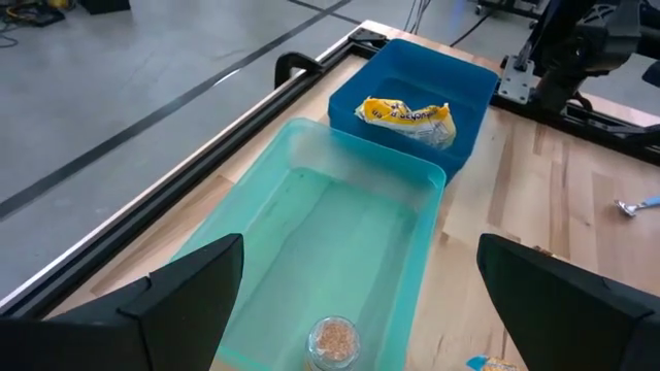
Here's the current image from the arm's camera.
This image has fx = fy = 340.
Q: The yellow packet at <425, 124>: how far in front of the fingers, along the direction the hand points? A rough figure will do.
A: 30 cm.
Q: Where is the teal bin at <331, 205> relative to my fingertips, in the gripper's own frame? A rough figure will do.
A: Left: 1 cm, down: 10 cm, forward: 27 cm.
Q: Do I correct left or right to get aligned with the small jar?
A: Left.
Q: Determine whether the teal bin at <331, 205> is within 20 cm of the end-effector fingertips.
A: No.
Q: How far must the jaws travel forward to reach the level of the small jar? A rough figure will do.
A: 9 cm.
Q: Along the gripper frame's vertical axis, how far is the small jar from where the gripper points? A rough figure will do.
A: Down: 12 cm.
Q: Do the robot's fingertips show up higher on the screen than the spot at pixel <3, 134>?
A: No.
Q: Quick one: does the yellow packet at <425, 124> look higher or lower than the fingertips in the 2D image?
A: Higher.
